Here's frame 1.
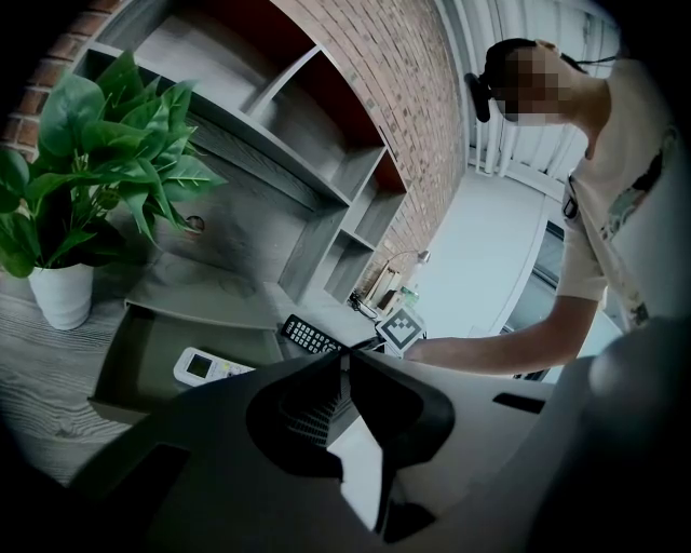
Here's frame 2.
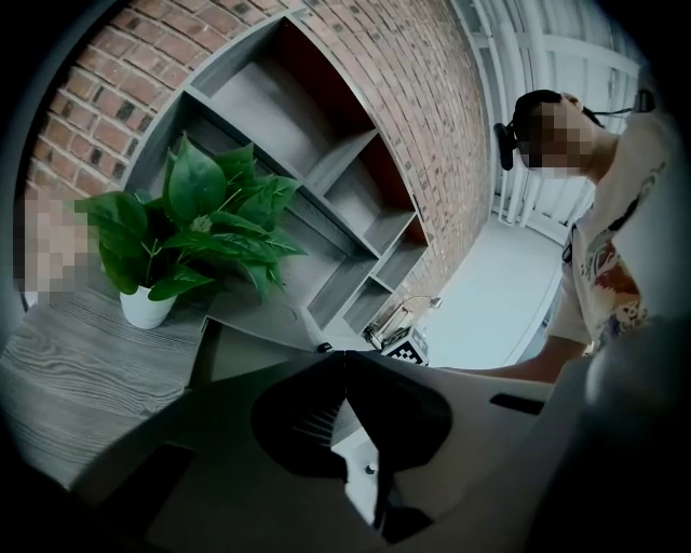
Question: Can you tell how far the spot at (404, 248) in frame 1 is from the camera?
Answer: 1.280 m.

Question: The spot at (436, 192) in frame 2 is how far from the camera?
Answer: 0.766 m.

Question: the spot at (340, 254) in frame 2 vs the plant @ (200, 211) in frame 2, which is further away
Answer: The spot at (340, 254) in frame 2.

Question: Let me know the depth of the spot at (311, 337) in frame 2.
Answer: 0.494 m.

